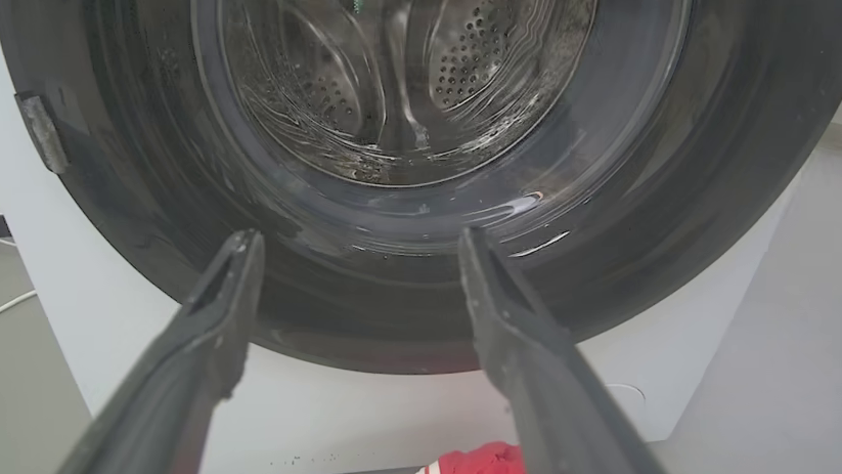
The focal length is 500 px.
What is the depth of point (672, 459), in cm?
57.7
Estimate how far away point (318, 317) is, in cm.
37.7
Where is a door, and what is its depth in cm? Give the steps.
Position in the image: (744, 115)
Opposite edges: (21, 116), (831, 116)
Span in the image = 831 − 21 = 810 px
Real span ≈ 49.1 cm
Distance = focal length × real span / span in the image = 500 × 49.1 / 810 = 30.3 cm
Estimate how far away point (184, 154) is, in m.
0.322
